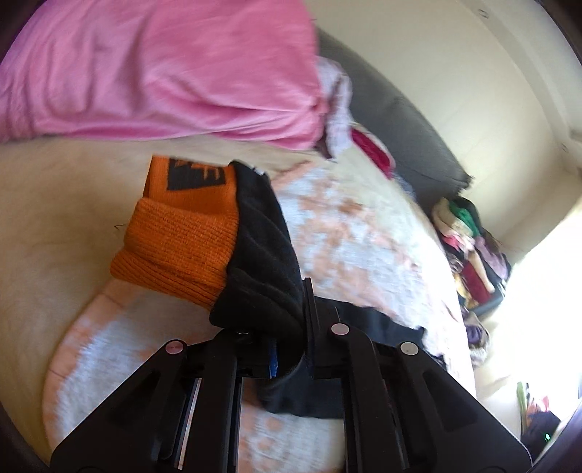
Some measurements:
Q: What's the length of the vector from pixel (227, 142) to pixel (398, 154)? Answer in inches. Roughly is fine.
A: Around 71 inches.
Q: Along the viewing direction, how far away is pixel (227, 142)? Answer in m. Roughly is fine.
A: Around 0.38 meters.
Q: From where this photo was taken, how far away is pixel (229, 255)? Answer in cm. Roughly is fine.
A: Around 9 centimeters.
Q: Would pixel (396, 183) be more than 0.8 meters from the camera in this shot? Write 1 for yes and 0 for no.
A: 1
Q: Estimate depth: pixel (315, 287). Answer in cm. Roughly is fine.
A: Around 28 centimeters.
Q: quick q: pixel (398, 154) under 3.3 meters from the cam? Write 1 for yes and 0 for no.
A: 1
